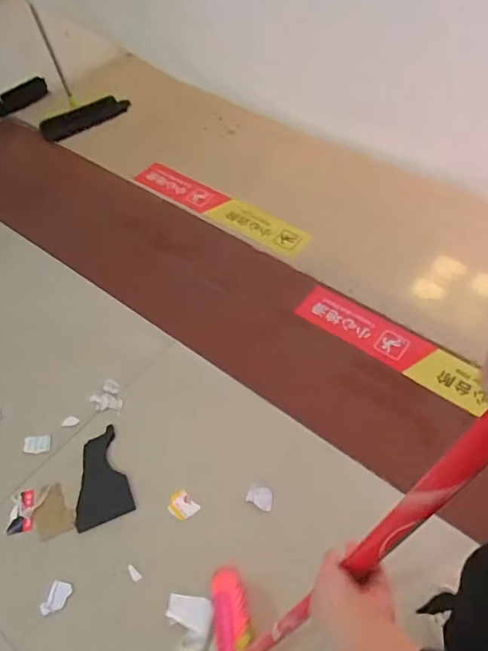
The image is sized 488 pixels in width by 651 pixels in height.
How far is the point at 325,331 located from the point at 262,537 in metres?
0.598

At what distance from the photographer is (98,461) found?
1212 millimetres

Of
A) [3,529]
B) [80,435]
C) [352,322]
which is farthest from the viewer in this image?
[352,322]

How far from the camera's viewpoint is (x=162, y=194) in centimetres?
184.6

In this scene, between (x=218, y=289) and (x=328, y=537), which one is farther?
(x=218, y=289)

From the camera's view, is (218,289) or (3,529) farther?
(218,289)

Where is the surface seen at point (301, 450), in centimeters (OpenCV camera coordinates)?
(14.9, 32.1, 121.4)

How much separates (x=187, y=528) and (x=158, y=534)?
0.224 ft

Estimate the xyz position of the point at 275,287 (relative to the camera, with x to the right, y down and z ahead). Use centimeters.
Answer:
(9.9, -11.7, 150.5)

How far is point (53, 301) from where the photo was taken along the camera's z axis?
4.593 ft

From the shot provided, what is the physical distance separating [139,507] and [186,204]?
3.660ft

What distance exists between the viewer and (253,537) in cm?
109.0

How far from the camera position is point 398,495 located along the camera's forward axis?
1108 millimetres

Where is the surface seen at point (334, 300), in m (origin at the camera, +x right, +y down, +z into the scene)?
(0.276, -0.075, 1.460)

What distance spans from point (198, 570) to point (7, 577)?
431 mm

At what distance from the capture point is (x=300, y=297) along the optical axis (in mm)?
1467

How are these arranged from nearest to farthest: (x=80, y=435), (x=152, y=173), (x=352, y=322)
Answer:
(x=80, y=435)
(x=352, y=322)
(x=152, y=173)

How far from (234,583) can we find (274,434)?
37.0 cm

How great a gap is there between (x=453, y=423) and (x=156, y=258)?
1.129 metres

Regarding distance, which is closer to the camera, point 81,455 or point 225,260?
point 81,455

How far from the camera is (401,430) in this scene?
1.229 metres

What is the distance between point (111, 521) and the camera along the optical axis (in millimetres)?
1117

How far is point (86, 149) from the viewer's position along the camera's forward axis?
2411mm
